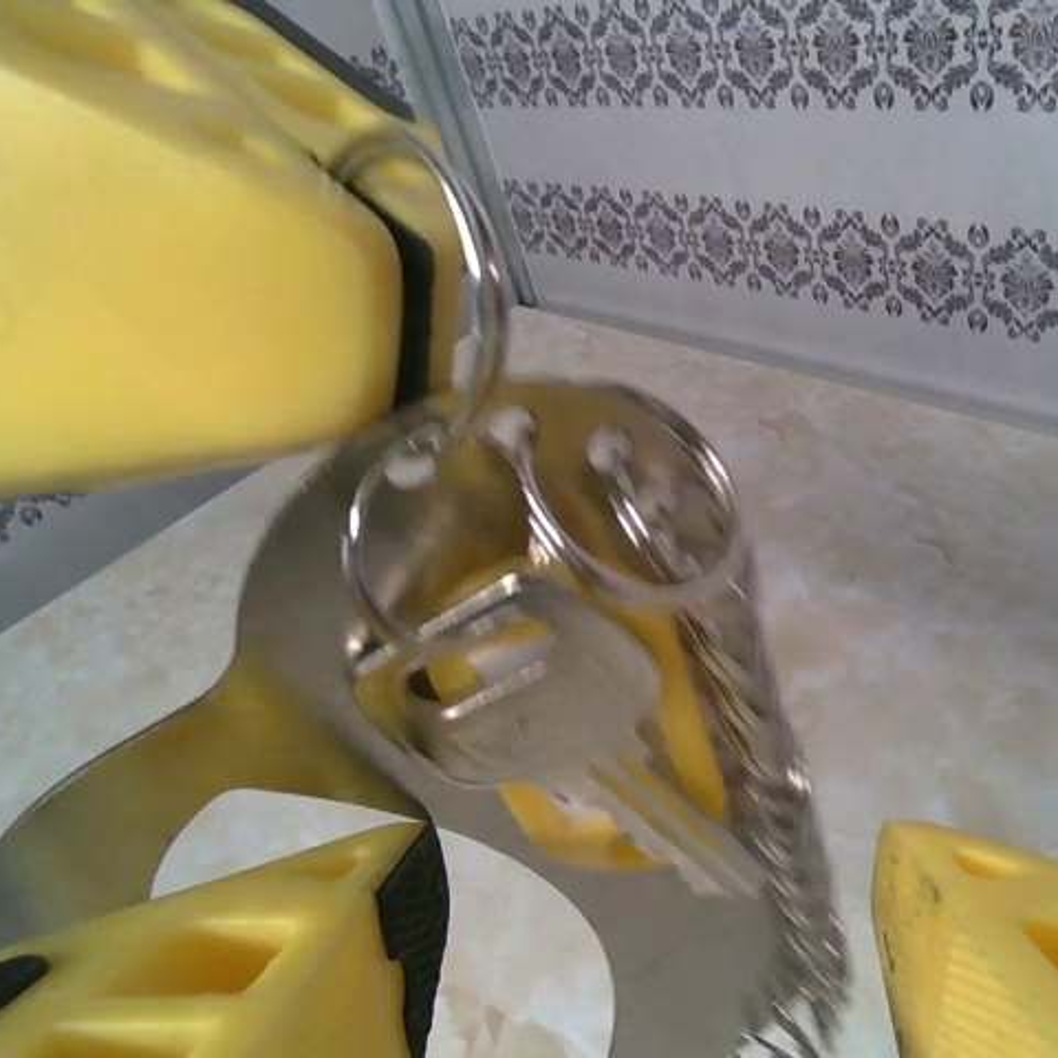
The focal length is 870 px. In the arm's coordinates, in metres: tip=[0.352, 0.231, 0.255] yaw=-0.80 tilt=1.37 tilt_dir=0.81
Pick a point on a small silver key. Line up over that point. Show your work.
Small silver key: pixel (554, 695)
Going straight down, the gripper lands at: (658, 865)
Error right in the picture ≈ -0.002 m
Error up in the picture ≈ -0.001 m
Picture right, in the arm's axes = (cos(yaw), sin(yaw)) = (cos(-0.80), sin(-0.80)) = (0.697, -0.717)
Picture up, in the arm's axes = (-sin(yaw), cos(yaw)) = (0.717, 0.697)
Move = error right × picture right + error up × picture up = -0.002 × (0.697, -0.717) + (-0.001) × (0.717, 0.697) = (-0.002, 0.001) m
New position = tip + move = (0.352, 0.231) + (-0.002, 0.001) = (0.350, 0.232) m
Distance to move = √((-0.002)² + 0.001²) = 0.002 m
Lined up to begin with (within 0.02 m)? 0.002 < 0.02, so yes
